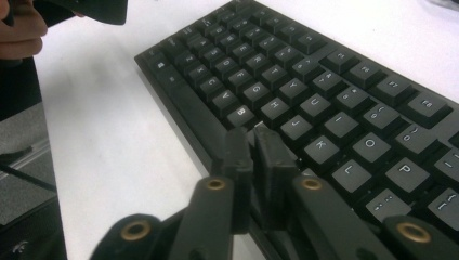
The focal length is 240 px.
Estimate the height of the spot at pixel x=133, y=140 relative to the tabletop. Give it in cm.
It's 0.0 centimeters up.

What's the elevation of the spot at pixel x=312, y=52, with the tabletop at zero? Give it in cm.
It's 2.0 centimeters up.

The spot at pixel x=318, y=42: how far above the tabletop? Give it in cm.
It's 2.2 centimeters up.

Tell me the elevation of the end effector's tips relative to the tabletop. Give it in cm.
The drop is 3.9 centimeters.

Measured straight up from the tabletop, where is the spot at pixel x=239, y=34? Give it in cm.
It's 2.0 centimeters up.

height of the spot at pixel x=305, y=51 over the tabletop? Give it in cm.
It's 2.0 centimeters up.

